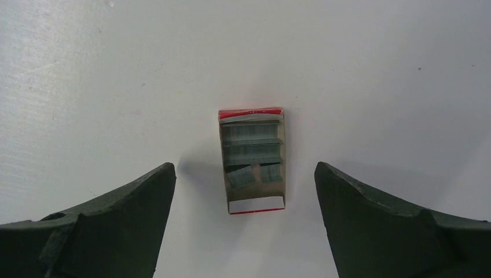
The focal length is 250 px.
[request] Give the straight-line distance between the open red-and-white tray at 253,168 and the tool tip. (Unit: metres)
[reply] 0.008 metres
